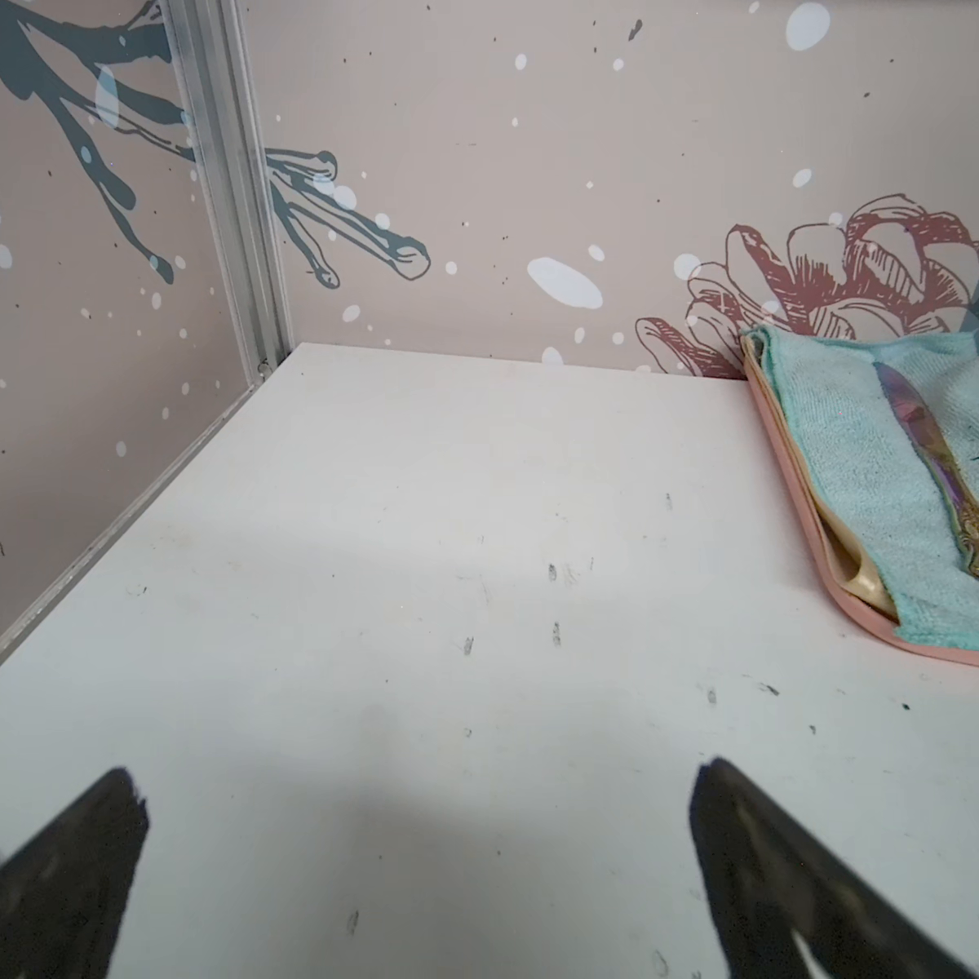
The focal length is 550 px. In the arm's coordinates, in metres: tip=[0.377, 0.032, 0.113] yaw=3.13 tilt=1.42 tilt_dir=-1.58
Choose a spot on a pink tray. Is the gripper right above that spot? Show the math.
Pink tray: pixel (881, 630)
Spot straight below the gripper: below the picture
Offset right in the picture ≈ 0.193 m
Offset up in the picture ≈ 0.101 m
Picture right, in the arm's axes = (cos(yaw), sin(yaw)) = (cos(3.13), sin(3.13)) = (-1.000, 0.012)
Picture up, in the arm's axes = (-sin(yaw), cos(yaw)) = (-0.012, -1.000)
Move = offset right * picture right + offset up * picture up = 0.193 * (-1.000, 0.012) + 0.101 * (-0.012, -1.000) = (-0.194, -0.099) m
Goal = tip + move = (0.377, 0.032) + (-0.194, -0.099) = (0.183, -0.067) m
Length of the move = sqrt((-0.194)^2 + (-0.099)^2) = 0.218 m
Lined up (within 0.02 m)? 0.218 >= 0.02, so no
